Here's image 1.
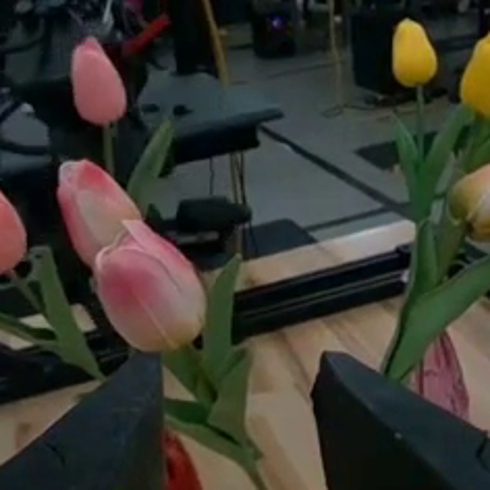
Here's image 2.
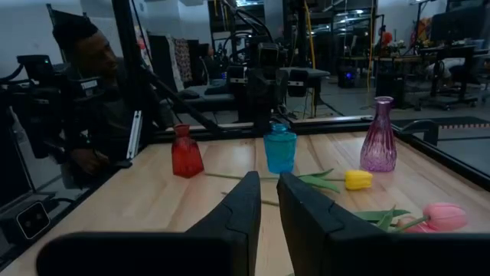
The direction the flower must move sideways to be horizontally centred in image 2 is left.
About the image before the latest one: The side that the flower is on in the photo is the left.
